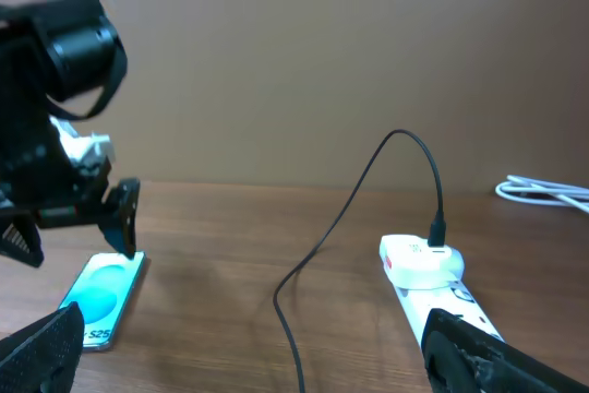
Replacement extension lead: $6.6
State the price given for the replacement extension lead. The replacement extension lead costs $6.6.
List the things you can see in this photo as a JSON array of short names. ["black robot gripper", "light blue box", "black cable", "white power strip", "coiled white cable", "wooden table", "gripper fingers"]
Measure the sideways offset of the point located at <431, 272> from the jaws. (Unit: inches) 6.6 inches to the right, more or less.
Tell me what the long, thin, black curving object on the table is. It is a black cable.
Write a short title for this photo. Robot arm at a wooden table
